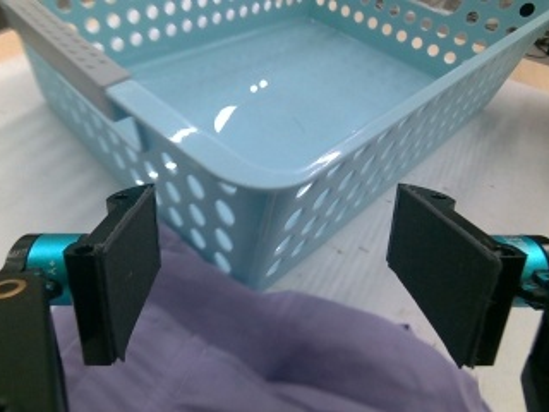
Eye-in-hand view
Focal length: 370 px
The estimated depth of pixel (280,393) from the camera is 12.1 centimetres.
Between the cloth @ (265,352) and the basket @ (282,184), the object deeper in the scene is the cloth.
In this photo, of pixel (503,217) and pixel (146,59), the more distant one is pixel (146,59).
